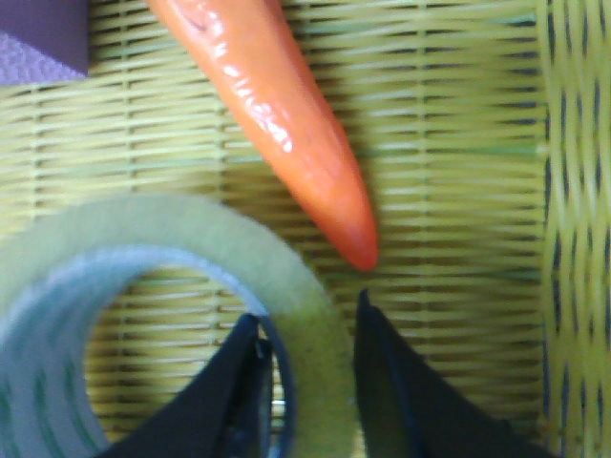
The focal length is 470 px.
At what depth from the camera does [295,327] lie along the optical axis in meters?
0.112

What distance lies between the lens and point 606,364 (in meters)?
0.132

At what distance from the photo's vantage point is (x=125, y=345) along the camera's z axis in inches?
6.80

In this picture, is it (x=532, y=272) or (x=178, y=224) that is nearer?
(x=178, y=224)

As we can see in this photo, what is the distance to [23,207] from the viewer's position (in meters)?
0.180

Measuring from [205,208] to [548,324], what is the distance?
0.113 m

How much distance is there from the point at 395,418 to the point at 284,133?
0.303 feet

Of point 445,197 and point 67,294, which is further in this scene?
point 445,197

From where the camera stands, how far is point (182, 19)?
138mm

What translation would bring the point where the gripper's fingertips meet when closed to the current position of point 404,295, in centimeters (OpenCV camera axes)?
(3.1, -0.6, 4.1)

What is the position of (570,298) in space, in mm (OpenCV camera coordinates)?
(81, 24, 144)

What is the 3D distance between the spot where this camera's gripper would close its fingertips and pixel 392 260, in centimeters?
5.4

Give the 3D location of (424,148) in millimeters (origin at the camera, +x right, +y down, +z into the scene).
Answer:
(41, -24, 160)

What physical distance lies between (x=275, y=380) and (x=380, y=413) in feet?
0.232

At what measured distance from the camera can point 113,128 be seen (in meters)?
0.177

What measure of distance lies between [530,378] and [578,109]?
0.084 meters

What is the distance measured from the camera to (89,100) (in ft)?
0.583

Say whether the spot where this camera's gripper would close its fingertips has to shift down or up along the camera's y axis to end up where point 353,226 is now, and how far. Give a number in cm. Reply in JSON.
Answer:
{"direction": "up", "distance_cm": 2.9}

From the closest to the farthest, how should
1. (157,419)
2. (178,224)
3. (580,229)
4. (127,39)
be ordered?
(157,419) → (178,224) → (580,229) → (127,39)

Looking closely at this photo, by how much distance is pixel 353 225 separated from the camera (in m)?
0.150

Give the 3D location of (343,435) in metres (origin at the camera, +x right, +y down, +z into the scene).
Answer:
(0.010, 0.051, 0.111)

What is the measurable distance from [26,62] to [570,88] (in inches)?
6.75

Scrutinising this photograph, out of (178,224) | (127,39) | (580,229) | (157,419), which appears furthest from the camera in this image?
(127,39)

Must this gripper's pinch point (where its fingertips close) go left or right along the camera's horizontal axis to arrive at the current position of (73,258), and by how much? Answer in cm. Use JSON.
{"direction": "left", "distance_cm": 6.1}

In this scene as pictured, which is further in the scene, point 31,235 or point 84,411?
point 84,411

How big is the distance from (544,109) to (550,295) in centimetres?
6.0

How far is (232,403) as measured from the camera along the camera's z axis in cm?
7.7
